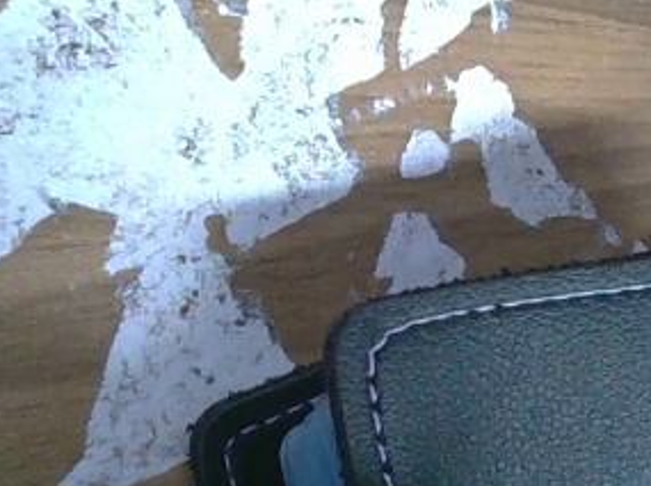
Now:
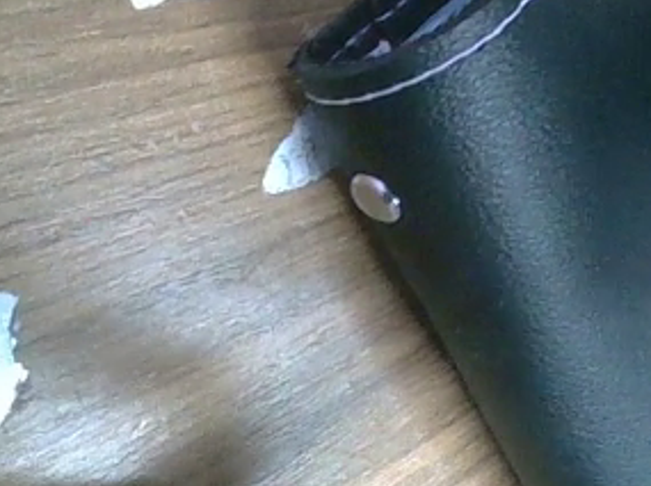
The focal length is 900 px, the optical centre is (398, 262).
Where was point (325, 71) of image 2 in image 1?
moved
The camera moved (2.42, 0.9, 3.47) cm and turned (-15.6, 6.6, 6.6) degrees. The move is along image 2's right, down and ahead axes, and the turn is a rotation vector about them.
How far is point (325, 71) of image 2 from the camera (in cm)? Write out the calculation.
Match in image 1: it moved, so can't triangulate
Estimated depth ≈ 9.1 cm
